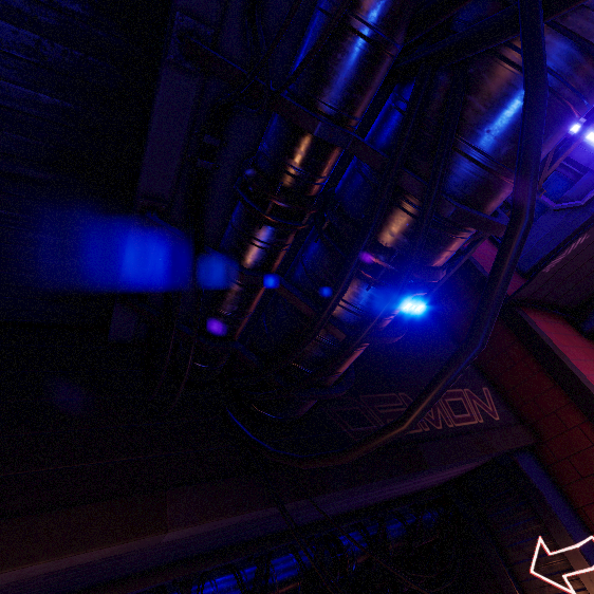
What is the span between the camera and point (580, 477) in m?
8.51

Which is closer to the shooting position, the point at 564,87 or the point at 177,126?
the point at 564,87

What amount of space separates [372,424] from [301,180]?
5.54m

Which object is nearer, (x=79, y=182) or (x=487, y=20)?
(x=487, y=20)

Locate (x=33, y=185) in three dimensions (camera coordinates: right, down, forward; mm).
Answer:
(-3179, -1353, 4097)

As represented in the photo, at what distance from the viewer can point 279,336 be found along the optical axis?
5111 mm

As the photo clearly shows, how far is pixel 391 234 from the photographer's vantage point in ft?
12.0

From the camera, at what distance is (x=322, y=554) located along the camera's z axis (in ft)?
27.0

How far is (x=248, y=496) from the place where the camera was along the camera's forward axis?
501 cm

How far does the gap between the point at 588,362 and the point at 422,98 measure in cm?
1111

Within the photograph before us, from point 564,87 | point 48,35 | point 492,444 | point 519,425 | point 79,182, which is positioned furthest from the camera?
point 519,425

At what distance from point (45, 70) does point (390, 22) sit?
333 centimetres

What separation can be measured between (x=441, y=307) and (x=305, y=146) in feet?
34.7

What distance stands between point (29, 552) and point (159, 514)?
1.29 meters

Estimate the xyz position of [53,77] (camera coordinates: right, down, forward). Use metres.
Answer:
(-2.46, -2.23, 3.40)

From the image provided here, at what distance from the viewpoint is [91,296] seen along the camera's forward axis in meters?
5.58

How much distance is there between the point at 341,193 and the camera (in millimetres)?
4023

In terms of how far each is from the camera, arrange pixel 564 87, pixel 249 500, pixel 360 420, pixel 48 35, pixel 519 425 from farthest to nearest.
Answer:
1. pixel 519 425
2. pixel 360 420
3. pixel 249 500
4. pixel 48 35
5. pixel 564 87

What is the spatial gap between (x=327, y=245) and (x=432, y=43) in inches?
85.1

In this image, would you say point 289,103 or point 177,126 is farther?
point 177,126

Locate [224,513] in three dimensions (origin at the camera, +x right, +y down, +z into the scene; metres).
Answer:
(-0.98, 2.95, 4.73)

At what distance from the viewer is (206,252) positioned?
4184 millimetres

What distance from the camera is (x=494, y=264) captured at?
2.13 metres
